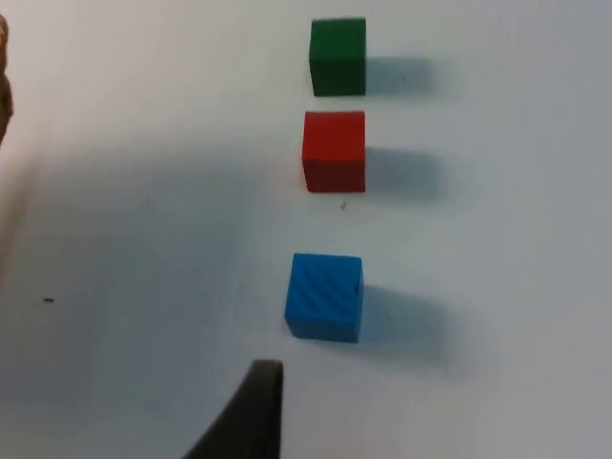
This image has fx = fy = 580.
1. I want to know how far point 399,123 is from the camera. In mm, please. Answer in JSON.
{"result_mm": 530}
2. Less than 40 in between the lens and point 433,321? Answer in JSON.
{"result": true}
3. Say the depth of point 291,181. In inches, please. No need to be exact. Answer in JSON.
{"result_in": 20}
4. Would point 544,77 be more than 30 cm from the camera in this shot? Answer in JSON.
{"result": true}
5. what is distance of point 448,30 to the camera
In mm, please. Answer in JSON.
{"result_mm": 583}
